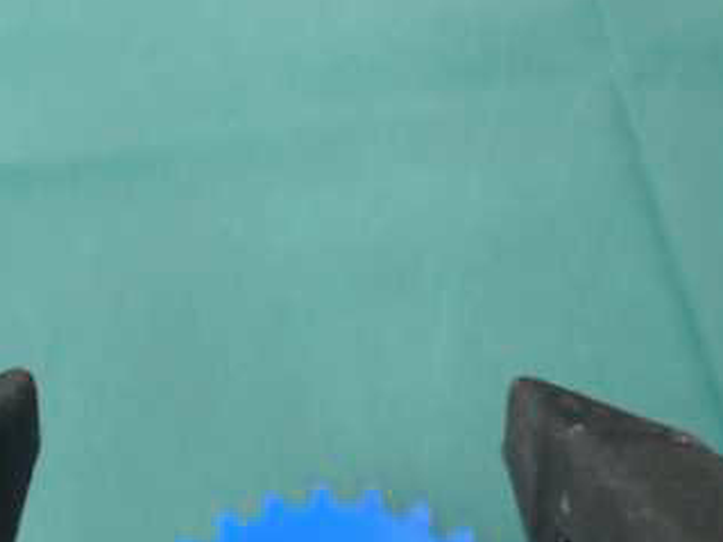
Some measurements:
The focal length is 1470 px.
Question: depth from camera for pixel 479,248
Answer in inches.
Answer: 13.6 inches

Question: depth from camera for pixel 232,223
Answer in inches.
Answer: 13.8 inches

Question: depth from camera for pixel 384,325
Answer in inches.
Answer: 13.1 inches

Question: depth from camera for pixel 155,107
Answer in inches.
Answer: 14.6 inches

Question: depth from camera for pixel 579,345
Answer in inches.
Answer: 13.0 inches

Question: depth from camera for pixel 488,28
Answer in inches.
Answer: 15.1 inches

